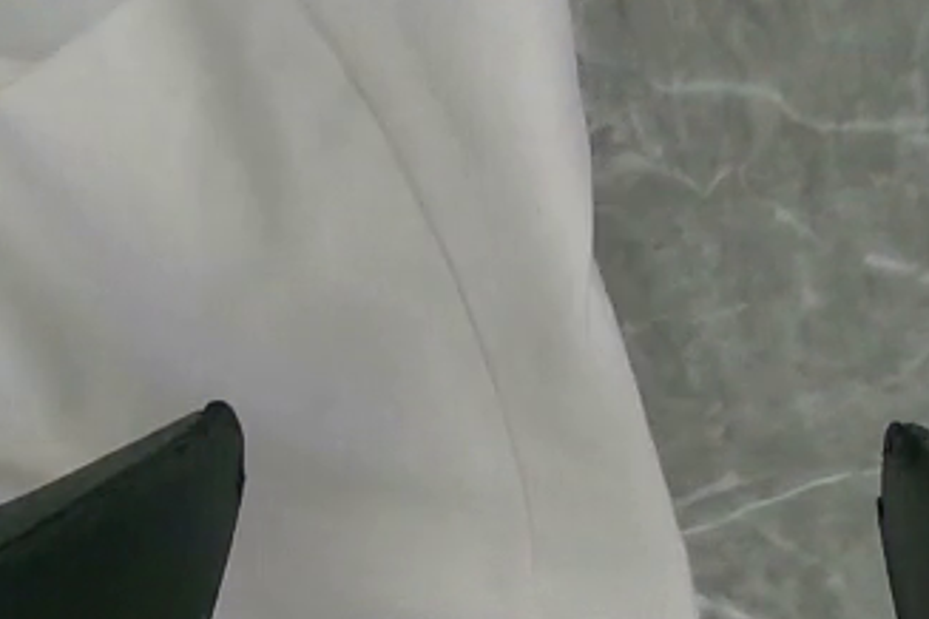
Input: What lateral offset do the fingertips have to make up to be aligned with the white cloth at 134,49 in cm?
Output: 9.8 to the left
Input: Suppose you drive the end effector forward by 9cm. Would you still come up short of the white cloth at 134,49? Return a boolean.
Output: True
